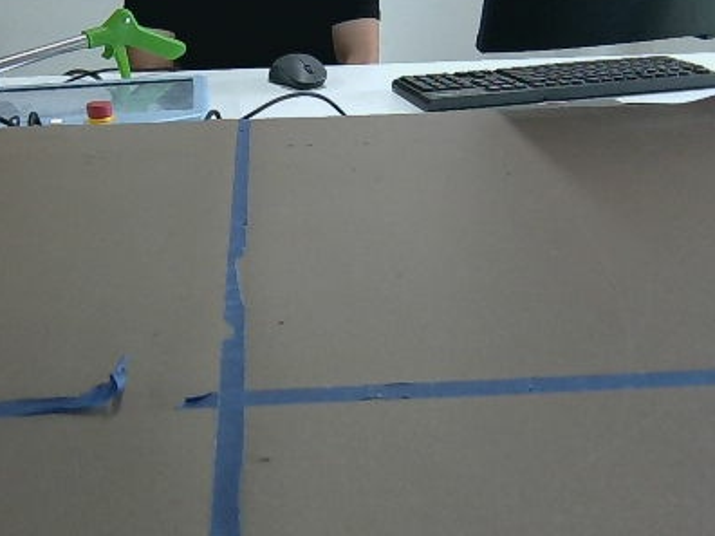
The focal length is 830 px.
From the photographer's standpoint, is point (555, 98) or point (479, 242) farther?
point (555, 98)

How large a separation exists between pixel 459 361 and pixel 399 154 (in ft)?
0.905

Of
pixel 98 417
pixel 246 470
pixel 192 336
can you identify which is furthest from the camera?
pixel 192 336

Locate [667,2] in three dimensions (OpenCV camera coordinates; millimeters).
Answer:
(284, -245, 795)

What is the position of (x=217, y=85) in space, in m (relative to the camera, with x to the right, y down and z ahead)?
(-0.209, -0.273, 1.233)

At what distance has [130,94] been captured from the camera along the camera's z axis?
105.4cm

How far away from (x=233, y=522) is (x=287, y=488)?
0.075 feet

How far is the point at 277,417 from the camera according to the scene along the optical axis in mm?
306

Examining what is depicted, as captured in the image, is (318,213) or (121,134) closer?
(318,213)

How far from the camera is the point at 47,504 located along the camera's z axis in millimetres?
259

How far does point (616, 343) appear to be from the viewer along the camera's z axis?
0.360 m

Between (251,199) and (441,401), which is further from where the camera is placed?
(251,199)

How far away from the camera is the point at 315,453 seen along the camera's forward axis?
287 millimetres

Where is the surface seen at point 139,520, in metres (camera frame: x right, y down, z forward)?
(-0.067, 0.078, 0.254)

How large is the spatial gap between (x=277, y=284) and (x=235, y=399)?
0.323 ft

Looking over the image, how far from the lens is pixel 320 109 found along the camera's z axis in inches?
43.47

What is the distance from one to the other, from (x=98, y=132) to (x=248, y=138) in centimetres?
12.0

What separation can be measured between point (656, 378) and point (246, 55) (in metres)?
1.309

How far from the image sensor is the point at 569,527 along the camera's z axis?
0.850 ft

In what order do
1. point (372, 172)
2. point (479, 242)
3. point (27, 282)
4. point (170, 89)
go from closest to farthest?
point (27, 282)
point (479, 242)
point (372, 172)
point (170, 89)

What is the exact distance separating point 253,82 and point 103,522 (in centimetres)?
106.9

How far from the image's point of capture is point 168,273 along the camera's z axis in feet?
1.361

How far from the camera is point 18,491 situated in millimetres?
264
